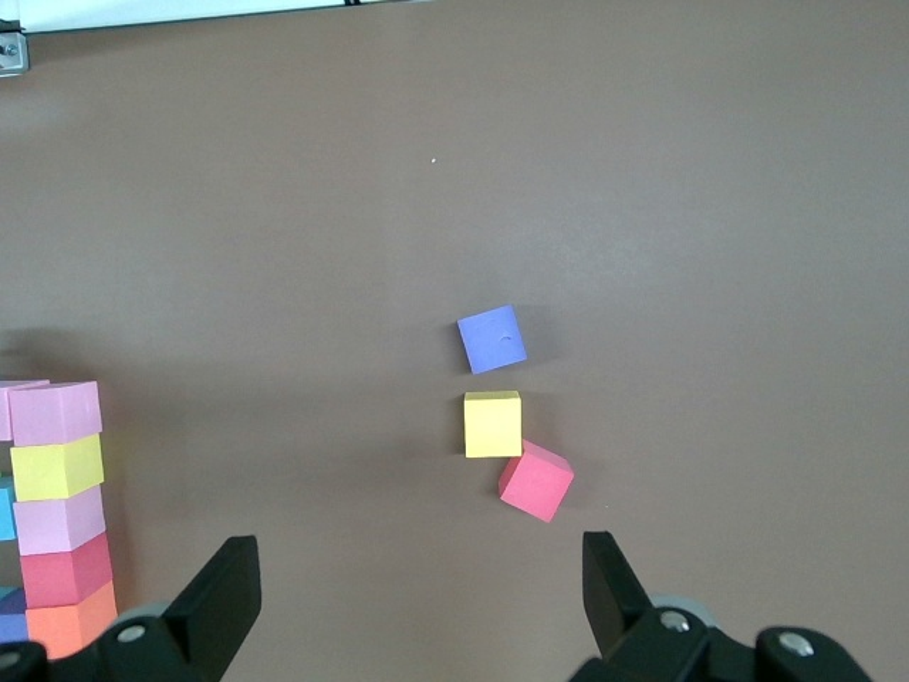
If objects in the photo were listed from top to bottom, which of the purple block at pixel (x=51, y=526) or the yellow block at pixel (x=493, y=411) would come earlier? Answer: The yellow block.
Of the yellow block at pixel (x=493, y=411) and the purple block at pixel (x=51, y=526), how many sit further right in the photo than the purple block at pixel (x=51, y=526): none or one? Answer: One.
Compared with the purple block at pixel (x=51, y=526), which side edge of the frame is the pink block at pixel (x=534, y=482) closer to, left or right? Answer: Right.
